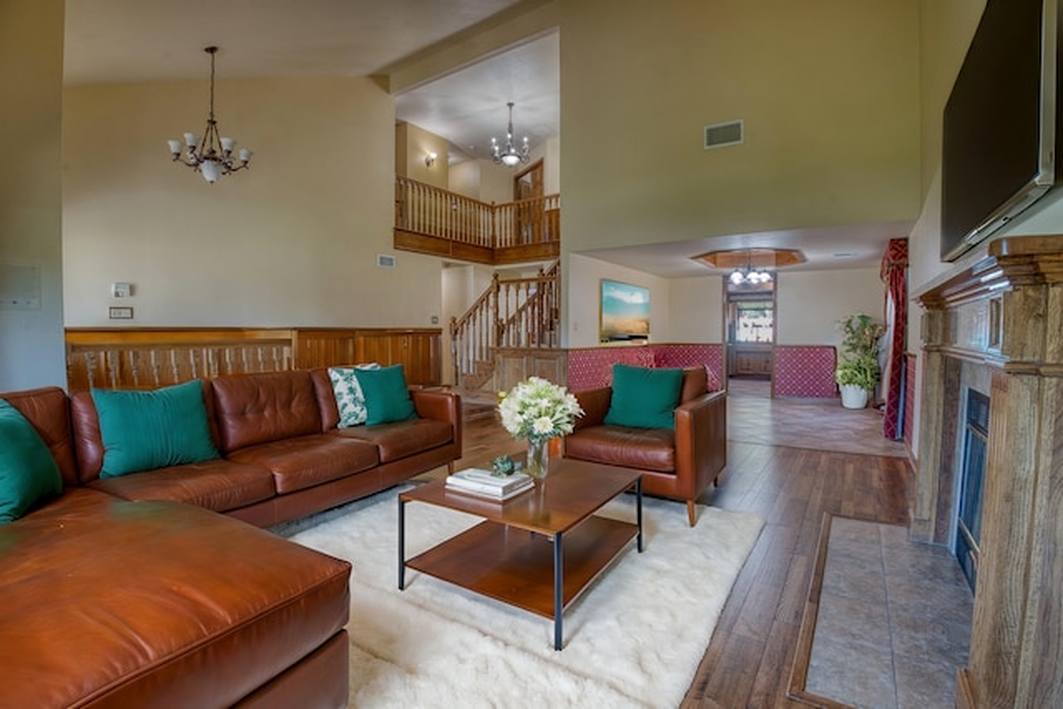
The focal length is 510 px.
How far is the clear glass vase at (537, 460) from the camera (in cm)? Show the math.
Endpoints: (538, 438), (537, 482)
Real span ≈ 21.5 cm
Apparent span = √((538 − 537)² + (482 − 438)²) = 44 px
Depth = focal length × real span / apparent span = 510 × 21.5 / 44 = 249.2 cm
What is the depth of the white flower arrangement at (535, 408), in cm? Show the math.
Endpoints: (497, 410), (583, 410)
Real span ≈ 40.0 cm
Apparent span = 583 − 497 = 86 px
Depth = focal length × real span / apparent span = 510 × 40.0 / 86 = 237.2 cm
